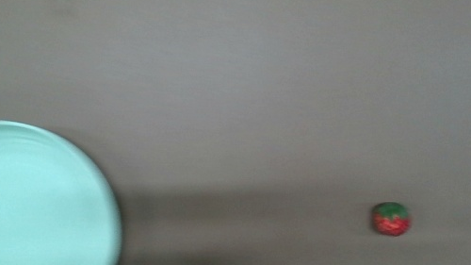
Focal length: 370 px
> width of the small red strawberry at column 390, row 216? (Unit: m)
0.034 meters
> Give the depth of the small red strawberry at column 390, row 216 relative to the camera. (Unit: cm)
34.9 centimeters
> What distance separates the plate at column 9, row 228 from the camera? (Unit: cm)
35.6 centimeters
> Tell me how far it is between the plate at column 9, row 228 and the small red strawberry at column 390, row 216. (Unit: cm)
37.0 centimeters
